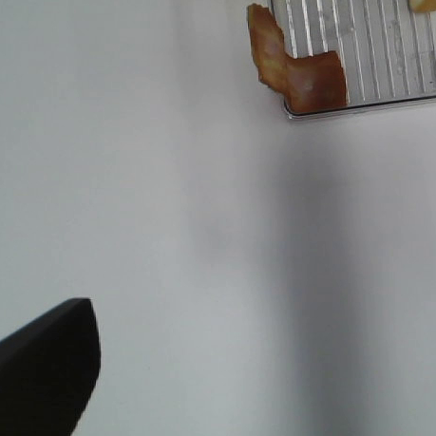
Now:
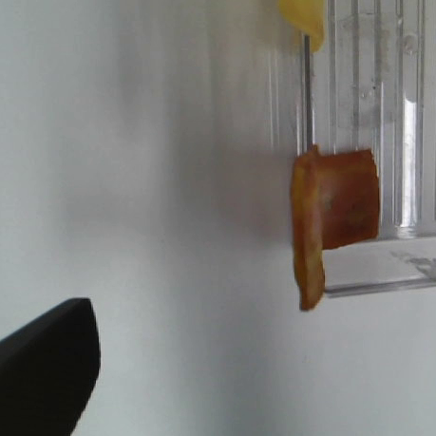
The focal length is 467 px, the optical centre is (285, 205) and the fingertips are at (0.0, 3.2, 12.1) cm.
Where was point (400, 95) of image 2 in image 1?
[351, 13]
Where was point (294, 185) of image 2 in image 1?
[248, 18]
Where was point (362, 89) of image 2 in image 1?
[325, 13]
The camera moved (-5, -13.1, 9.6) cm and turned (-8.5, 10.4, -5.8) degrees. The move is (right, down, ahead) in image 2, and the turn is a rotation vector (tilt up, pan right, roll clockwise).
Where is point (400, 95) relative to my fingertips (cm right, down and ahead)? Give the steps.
Same point in image 1: (351, 13)
Lens distortion: small
With the camera's turn undone = (351, 13) rotated by (8.5, -10.4, 5.8) degrees = (291, -67)
Shift in y = -67 - 95 = -162 px
Pixels from centre = -67 - 205 = -272 px
Depth = (focal length · move down - pixels from centre · move ahead) / shift = (467 · (-13.1) - (-272) · 9.6) / (-162) = (-6117.7 - (-2611.2)) / (-162) = -3506.5 / (-162) = 21.6 cm
Right of the camera = (x - centre x) · depth / focal length = (400 - 285) · 21.6 / 467 = 5.3 cm
Down from the camera = (y - centre y) · depth / focal length = (95 - 205) · 21.6 / 467 = -5.1 cm
Offset = (right, down, depth) - fingertips = (5.3, -5.1, 21.6) - (0.0, 3.2, 12.1) = (5.3, -8.3, 9.5) cm
Would closing now pinch that exact spot? no
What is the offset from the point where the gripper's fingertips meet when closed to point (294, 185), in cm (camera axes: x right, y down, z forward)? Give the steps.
Same point in image 1: (248, 18)
Lens distortion: small
With the camera's turn undone = (248, 18) rotated by (8.5, -10.4, 5.8) degrees = (179, -83)
Shift in y = -83 - 185 = -268 px
Pixels from centre = -83 - 205 = -288 px
Depth = (focal length · move down - pixels from centre · move ahead) / shift = (467 · (-13.1) - (-288) · 9.6) / (-268) = (-6117.7 - (-2764.8)) / (-268) = -3352.9 / (-268) = 12.5 cm
Right of the camera = (x - centre x) · depth / focal length = (294 - 285) · 12.5 / 467 = 0.2 cm
Down from the camera = (y - centre y) · depth / focal length = (185 - 205) · 12.5 / 467 = -0.5 cm
Offset = (right, down, depth) - fingertips = (0.2, -0.5, 12.5) - (0.0, 3.2, 12.1) = (0.2, -3.7, 0.4) cm
Would closing now pinch that exact spot? no
